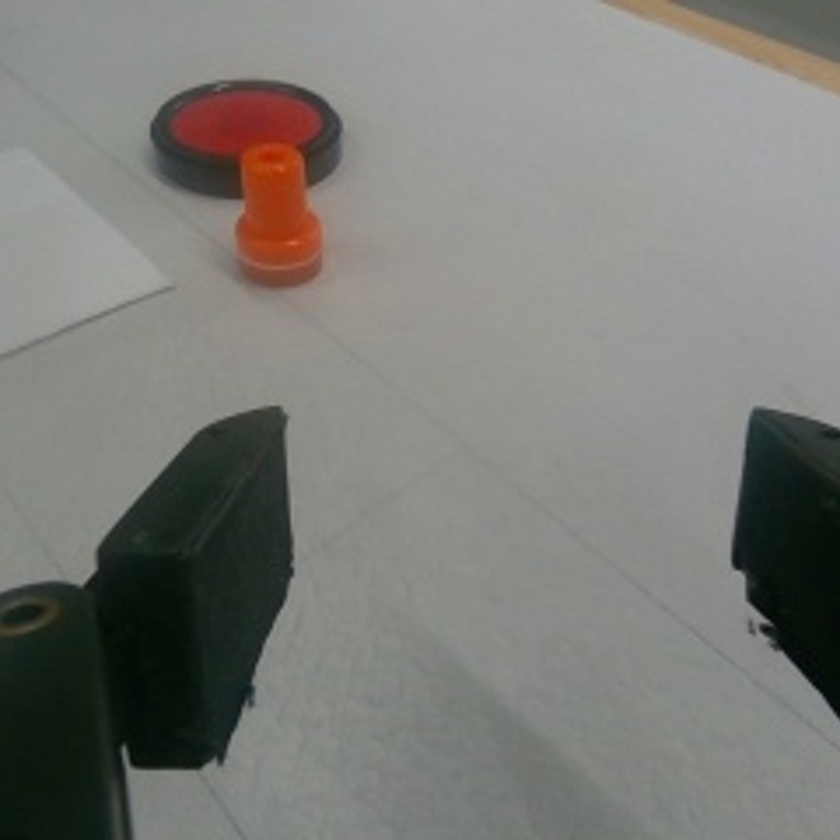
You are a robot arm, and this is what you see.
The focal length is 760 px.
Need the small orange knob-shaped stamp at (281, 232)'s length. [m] about 0.040 m
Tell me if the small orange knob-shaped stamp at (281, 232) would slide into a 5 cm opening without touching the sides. yes
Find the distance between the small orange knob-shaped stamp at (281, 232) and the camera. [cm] about 22.5 cm
